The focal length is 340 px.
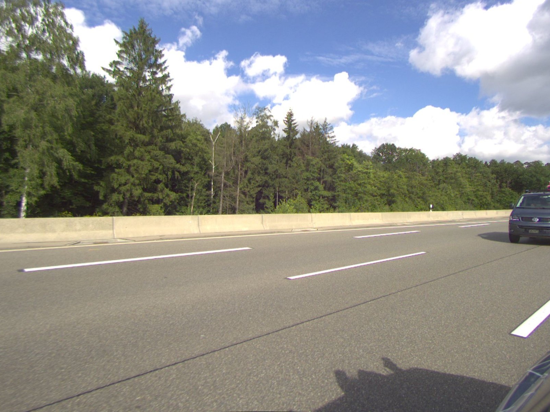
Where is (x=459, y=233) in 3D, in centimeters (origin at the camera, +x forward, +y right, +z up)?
(1703, 901, -129)

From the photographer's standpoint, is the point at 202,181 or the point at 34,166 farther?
the point at 202,181

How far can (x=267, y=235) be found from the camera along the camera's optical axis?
1478 centimetres

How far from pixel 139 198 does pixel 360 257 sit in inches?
1393

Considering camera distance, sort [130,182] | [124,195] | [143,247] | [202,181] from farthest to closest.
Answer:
1. [202,181]
2. [124,195]
3. [130,182]
4. [143,247]

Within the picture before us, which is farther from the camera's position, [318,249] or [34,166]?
[34,166]

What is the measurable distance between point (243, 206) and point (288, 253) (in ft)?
123

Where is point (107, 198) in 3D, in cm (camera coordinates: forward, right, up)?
(3760, -1871, 82)

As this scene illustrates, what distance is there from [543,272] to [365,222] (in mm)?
14515

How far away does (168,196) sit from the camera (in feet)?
130

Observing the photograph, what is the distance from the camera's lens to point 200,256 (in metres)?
8.93

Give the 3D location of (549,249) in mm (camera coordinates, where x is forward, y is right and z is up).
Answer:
(11558, 9055, -1364)

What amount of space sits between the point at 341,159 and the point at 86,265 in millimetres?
65197

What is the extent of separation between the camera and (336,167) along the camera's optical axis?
6556 cm

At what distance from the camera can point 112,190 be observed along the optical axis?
37.7 meters

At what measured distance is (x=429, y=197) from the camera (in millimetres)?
77729

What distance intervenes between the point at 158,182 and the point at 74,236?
33.8 meters

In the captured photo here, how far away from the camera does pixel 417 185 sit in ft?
252

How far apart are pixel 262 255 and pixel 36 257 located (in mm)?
5811

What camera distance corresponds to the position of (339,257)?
9284 millimetres

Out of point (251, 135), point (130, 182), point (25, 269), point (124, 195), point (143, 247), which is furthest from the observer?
point (251, 135)

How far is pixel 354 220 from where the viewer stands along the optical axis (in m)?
21.6
